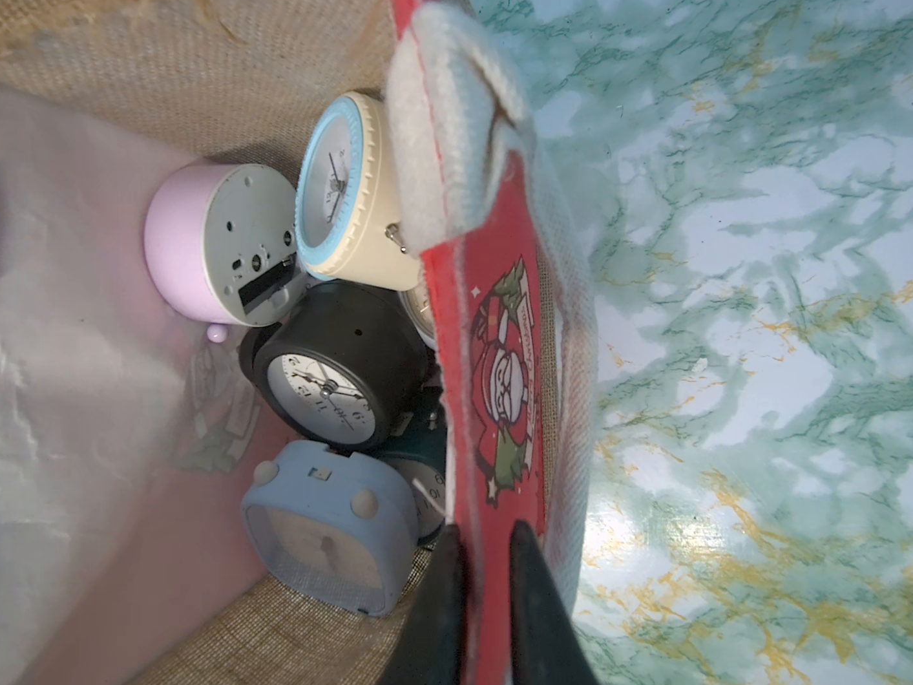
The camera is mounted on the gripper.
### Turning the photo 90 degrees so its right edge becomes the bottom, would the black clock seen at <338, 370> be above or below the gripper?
above

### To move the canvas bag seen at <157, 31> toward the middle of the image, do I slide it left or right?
right

